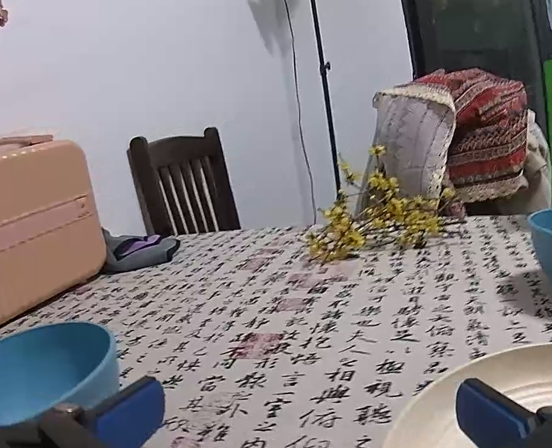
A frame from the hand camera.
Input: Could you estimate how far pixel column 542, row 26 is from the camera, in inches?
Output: 69.3
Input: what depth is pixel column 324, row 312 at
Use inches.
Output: 18.2
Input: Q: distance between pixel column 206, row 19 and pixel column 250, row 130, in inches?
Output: 19.3
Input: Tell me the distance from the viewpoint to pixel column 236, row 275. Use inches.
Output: 25.1
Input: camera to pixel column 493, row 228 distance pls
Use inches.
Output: 26.6
